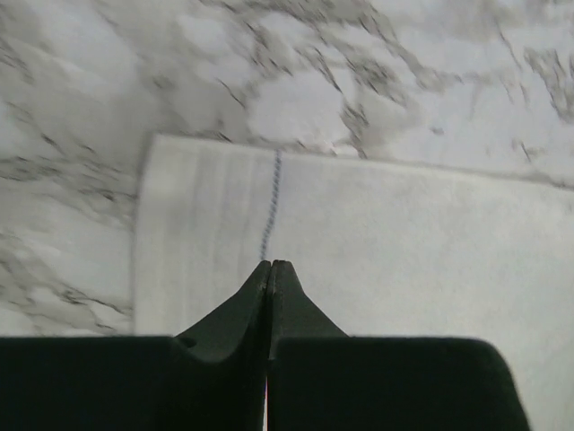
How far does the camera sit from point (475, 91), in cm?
24.2 cm
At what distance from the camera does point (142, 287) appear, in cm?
20.9 cm
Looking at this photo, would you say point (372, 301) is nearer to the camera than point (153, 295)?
No
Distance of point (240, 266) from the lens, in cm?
22.5 cm
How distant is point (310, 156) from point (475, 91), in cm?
11.7 cm
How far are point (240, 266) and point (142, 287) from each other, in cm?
5.5 cm
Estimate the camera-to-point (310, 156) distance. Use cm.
21.9 cm
